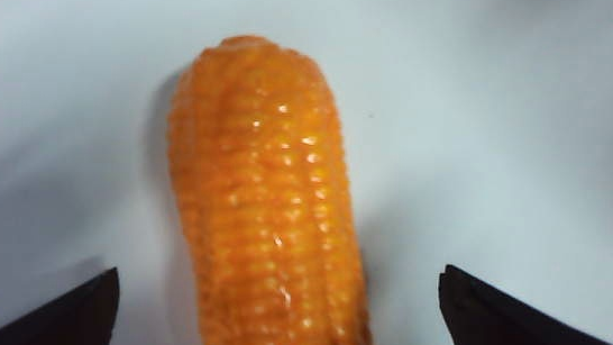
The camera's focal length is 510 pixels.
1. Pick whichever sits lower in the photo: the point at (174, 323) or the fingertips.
The point at (174, 323)
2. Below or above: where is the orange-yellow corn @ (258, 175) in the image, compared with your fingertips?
Above
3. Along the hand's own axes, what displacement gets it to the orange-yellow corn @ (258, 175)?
Left: 6 mm / up: 28 mm / forward: 6 mm
